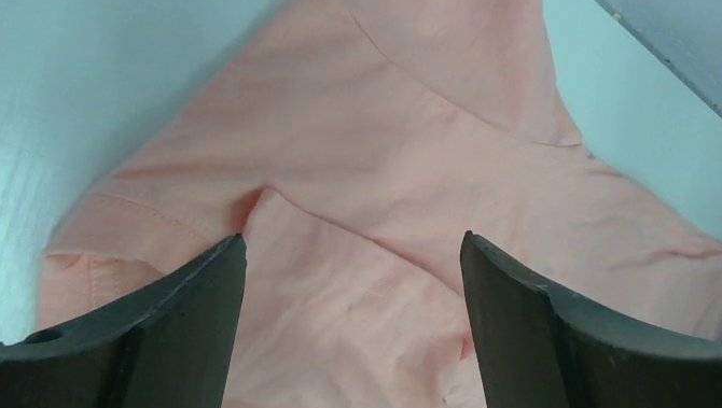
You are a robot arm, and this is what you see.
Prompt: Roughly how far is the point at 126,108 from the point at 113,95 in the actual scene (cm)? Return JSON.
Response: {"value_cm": 0.6}

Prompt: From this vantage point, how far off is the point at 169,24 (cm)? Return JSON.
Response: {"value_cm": 17.2}

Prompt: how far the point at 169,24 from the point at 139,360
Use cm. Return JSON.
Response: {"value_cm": 13.9}

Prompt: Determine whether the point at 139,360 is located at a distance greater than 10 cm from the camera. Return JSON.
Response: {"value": false}

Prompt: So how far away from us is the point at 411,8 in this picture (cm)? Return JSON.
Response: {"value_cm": 22.7}

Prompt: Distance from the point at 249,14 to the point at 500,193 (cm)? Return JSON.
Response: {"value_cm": 18.1}

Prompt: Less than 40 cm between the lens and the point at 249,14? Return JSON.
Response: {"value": true}

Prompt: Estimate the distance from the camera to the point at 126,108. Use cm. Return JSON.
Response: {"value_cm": 17.1}

